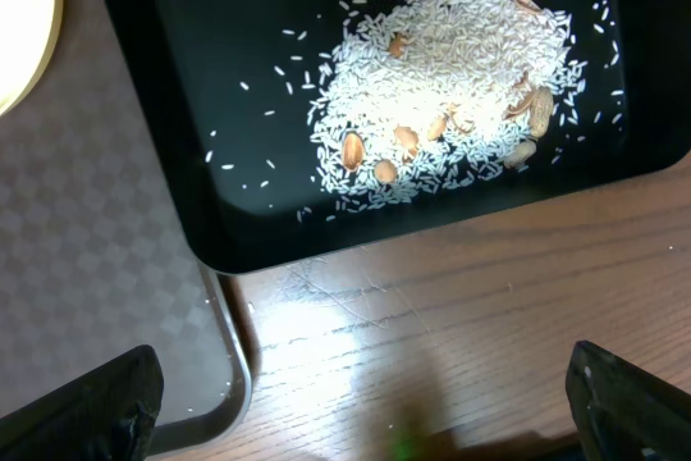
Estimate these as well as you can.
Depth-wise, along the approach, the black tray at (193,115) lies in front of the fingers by 16.9 cm.
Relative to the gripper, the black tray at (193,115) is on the left.
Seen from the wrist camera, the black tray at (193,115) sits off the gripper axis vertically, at 3.2 cm up.
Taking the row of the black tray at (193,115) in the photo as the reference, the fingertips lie below it.
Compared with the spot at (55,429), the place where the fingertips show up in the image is higher.
